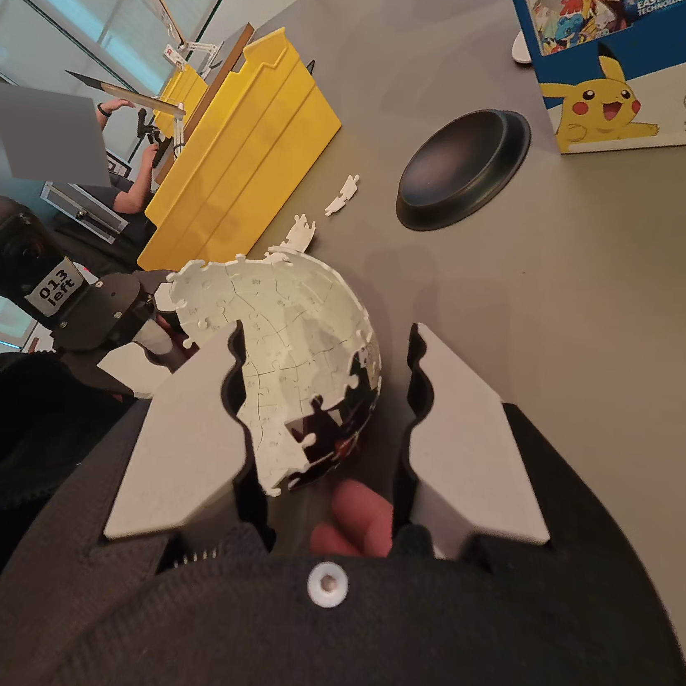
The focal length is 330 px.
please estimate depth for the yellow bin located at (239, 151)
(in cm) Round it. Approx. 36 cm
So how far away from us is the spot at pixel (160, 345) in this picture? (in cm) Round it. Approx. 27 cm
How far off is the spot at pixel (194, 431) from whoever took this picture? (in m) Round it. Approx. 0.08 m
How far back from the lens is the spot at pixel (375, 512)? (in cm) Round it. Approx. 12 cm
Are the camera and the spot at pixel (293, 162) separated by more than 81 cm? Nope
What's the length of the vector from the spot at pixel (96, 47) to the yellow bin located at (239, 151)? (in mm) Approx. 4960 mm
